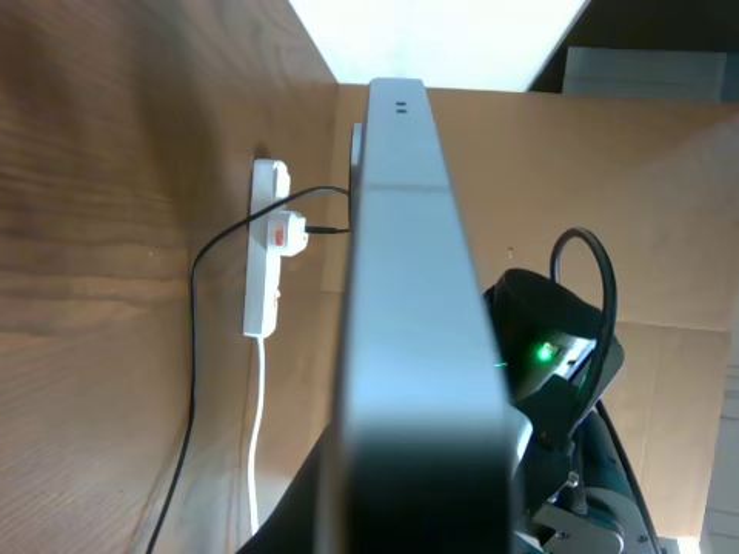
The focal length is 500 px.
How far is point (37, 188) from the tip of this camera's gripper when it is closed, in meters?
0.248

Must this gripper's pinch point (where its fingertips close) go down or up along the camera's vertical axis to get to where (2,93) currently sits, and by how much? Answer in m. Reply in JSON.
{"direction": "up", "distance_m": 0.119}

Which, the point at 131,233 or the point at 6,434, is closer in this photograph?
the point at 6,434

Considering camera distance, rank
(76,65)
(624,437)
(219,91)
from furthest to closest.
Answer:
(624,437), (219,91), (76,65)

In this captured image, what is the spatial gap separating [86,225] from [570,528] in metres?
0.318

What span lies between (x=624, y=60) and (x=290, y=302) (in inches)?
31.69

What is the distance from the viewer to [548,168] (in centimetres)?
93.0

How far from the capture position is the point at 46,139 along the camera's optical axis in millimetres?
261

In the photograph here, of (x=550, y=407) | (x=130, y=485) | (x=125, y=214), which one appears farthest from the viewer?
(x=130, y=485)

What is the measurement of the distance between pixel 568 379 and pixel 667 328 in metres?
0.818

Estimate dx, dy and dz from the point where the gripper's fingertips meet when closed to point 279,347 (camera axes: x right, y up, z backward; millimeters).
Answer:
(-134, -70, -650)

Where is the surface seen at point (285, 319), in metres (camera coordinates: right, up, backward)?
(-0.127, -0.064, -0.760)

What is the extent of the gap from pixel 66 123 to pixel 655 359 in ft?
3.229

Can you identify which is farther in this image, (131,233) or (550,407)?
(131,233)

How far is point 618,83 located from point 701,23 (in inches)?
6.76

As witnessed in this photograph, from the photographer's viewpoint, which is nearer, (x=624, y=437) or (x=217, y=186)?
(x=217, y=186)

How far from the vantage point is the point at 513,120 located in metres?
0.937

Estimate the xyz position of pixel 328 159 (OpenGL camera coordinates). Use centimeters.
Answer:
(-7.8, 22.5, -95.7)

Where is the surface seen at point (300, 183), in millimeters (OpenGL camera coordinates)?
(-107, 145, -780)

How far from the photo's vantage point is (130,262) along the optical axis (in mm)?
345

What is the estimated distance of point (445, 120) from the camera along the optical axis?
0.954 m

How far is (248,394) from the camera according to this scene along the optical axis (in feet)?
2.037

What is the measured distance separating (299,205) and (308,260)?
131mm

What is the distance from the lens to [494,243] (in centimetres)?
95.0

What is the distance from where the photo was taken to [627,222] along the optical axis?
0.916 meters

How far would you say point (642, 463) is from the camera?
937 mm

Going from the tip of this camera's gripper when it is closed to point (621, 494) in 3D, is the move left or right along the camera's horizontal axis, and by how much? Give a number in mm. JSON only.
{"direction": "right", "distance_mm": 137}
